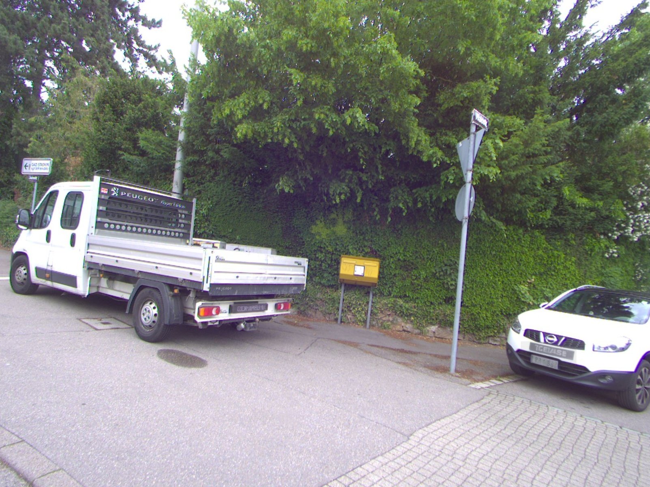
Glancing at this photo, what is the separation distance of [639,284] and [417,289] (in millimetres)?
6480

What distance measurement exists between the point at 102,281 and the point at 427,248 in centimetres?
643

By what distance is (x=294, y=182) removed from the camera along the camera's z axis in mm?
8069

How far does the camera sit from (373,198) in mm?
8570

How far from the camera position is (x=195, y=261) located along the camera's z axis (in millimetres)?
4948

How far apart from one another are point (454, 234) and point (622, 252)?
455 cm

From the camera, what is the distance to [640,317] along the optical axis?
687 centimetres

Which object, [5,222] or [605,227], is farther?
[5,222]

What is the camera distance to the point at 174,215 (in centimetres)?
770

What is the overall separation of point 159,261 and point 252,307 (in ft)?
4.84

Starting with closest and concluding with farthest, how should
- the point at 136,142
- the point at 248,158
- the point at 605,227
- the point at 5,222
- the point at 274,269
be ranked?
1. the point at 274,269
2. the point at 248,158
3. the point at 605,227
4. the point at 136,142
5. the point at 5,222

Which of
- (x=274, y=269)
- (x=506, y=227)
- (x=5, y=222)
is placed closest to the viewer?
(x=274, y=269)

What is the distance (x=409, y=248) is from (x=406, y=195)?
4.36 ft

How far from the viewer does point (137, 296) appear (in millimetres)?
5659

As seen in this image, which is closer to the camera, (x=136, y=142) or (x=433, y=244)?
(x=433, y=244)

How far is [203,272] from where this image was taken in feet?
15.8

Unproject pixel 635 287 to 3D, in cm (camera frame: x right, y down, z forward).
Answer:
(818, 111, 1064)

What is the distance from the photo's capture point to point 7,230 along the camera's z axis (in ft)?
49.3

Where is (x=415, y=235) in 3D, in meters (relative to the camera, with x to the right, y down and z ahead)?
(2.03, -0.17, 8.97)

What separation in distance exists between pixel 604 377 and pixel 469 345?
3655 mm

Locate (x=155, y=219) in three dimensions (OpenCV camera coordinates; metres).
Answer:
(-3.54, -0.48, 8.33)

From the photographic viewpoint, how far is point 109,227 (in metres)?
6.61
